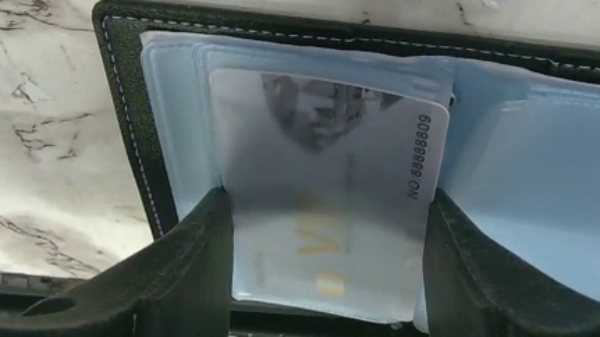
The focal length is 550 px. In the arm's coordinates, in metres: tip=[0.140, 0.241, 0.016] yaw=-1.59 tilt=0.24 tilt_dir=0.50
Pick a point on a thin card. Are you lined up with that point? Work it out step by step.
Thin card: pixel (329, 163)
Where the gripper would land: (336, 203)
Offset right in the picture ≈ 0.000 m
Offset up in the picture ≈ 0.020 m
Picture right, in the arm's axes = (cos(yaw), sin(yaw)) = (cos(-1.59), sin(-1.59)) = (-0.019, -1.000)
Picture up, in the arm's axes = (-sin(yaw), cos(yaw)) = (1.000, -0.019)
Move = offset right · picture right + offset up · picture up = 0.000 · (-0.019, -1.000) + 0.020 · (1.000, -0.019) = (0.020, 0.000) m
Goal = tip + move = (0.140, 0.241) + (0.020, 0.000) = (0.160, 0.241) m
Length of the move = √(0.020² + 0.000²) = 0.02000 m
Lined up (within 0.02 m)? 0.02000 ≥ 0.02, so no
